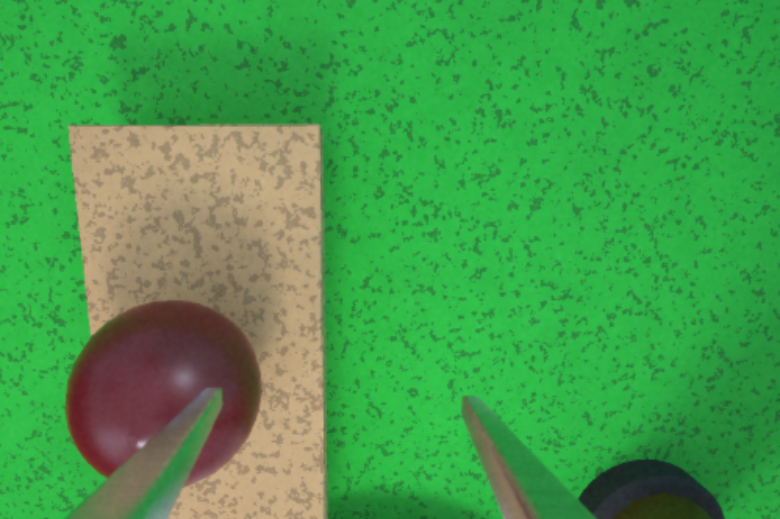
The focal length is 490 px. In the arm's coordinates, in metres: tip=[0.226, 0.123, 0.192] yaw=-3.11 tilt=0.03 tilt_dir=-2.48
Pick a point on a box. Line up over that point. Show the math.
Box: at (260, 272)
Spot straight below the gripper: (339, 280)
Gap right in the picture ≈ -0.039 m
Gap up in the picture ≈ 0.016 m
Picture right, in the arm's axes = (cos(yaw), sin(yaw)) = (cos(-3.11), sin(-3.11)) = (-1.000, -0.032)
Picture up, in the arm's axes = (-sin(yaw), cos(yaw)) = (0.032, -1.000)
Move = gap right × picture right + gap up × picture up = -0.039 × (-1.000, -0.032) + 0.016 × (0.032, -1.000) = (0.040, -0.015) m
Goal = tip + move = (0.226, 0.123) + (0.040, -0.015) = (0.266, 0.108) m
Distance to move = √(0.040² + (-0.015)²) = 0.043 m
Already lined up (within 0.02 m)? 0.043 ≥ 0.02, so no
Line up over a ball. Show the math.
Ball: at (158, 382)
Spot straight below the gripper: (339, 280)
Gap right in the picture ≈ -0.062 m
Gap up in the picture ≈ -0.008 m
Picture right, in the arm's axes = (cos(yaw), sin(yaw)) = (cos(-3.11), sin(-3.11)) = (-1.000, -0.032)
Picture up, in the arm's axes = (-sin(yaw), cos(yaw)) = (0.032, -1.000)
Move = gap right × picture right + gap up × picture up = -0.062 × (-1.000, -0.032) + (-0.008) × (0.032, -1.000) = (0.062, 0.010) m
Goal = tip + move = (0.226, 0.123) + (0.062, 0.010) = (0.288, 0.133) m
Distance to move = √(0.062² + 0.010²) = 0.063 m
Already lined up (within 0.02 m)? 0.063 ≥ 0.02, so no
